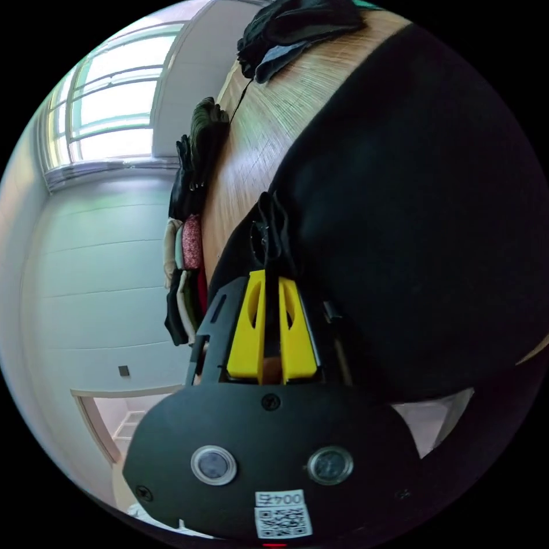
> Guess how far the surface at [187, 208] is from the lens. Give it in centimetres.
Roughly 87.0 centimetres
> How far back from the lens is the surface at [155, 188] (centimetres)?
Roughly 191.8 centimetres
> does the surface at [245, 149] sit closer to the lens than the surface at [155, 358] does
Yes
> Distance of the surface at [200, 143] relative to the surface at [200, 294] (centimetres)?
Roughly 77.8 centimetres
